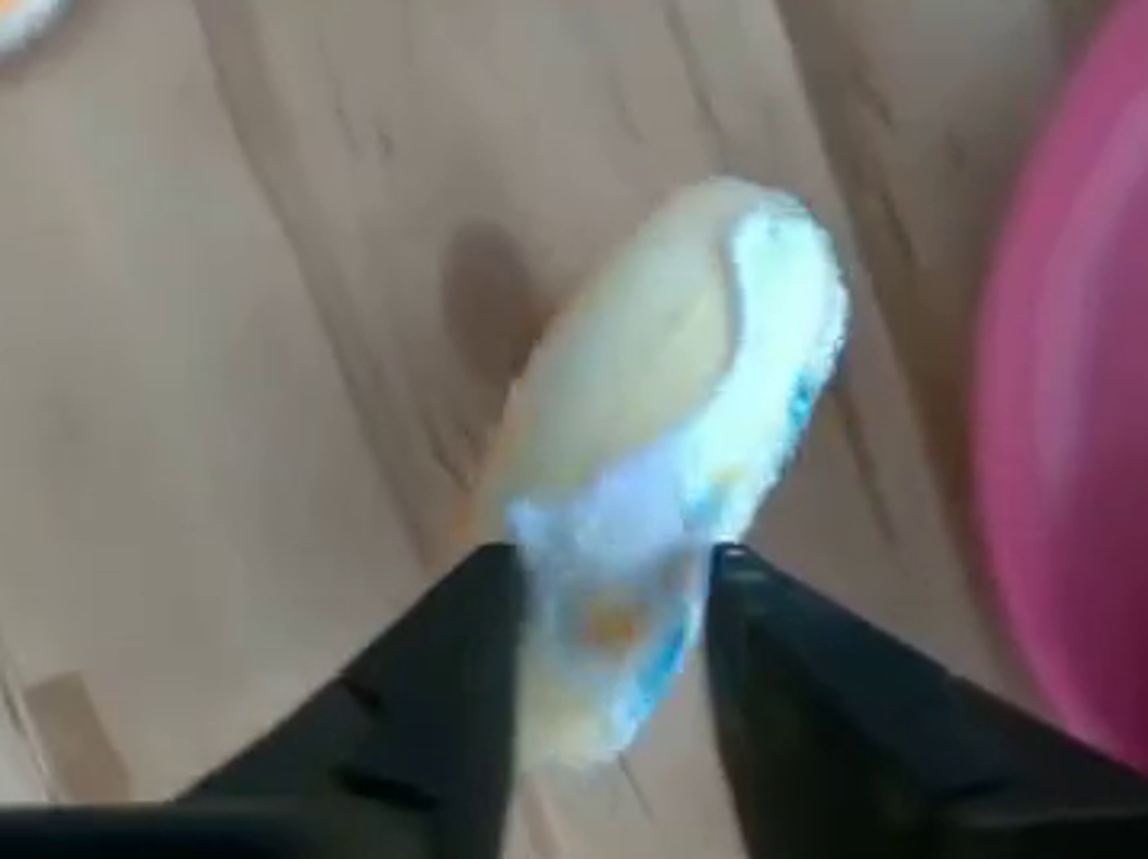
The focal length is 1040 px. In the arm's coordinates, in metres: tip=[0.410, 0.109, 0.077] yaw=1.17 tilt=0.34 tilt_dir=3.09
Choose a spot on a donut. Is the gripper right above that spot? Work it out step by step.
Donut: pixel (658, 453)
Spot straight below the gripper: (616, 585)
Error right in the picture ~ 0.004 m
Error up in the picture ~ 0.015 m
Picture right, in the arm's axes = (cos(yaw), sin(yaw)) = (cos(1.17), sin(1.17)) = (0.390, 0.921)
Picture up, in the arm's axes = (-sin(yaw), cos(yaw)) = (-0.921, 0.390)
Move = error right * picture right + error up * picture up = 0.004 * (0.390, 0.921) + 0.015 * (-0.921, 0.390) = (-0.012, 0.010) m
New position = tip + move = (0.410, 0.109) + (-0.012, 0.010) = (0.398, 0.119) m
Distance to move = sqrt((-0.012)**2 + 0.010**2) = 0.016 m
Lined up (within 0.02 m)? 0.016 < 0.02, so yes
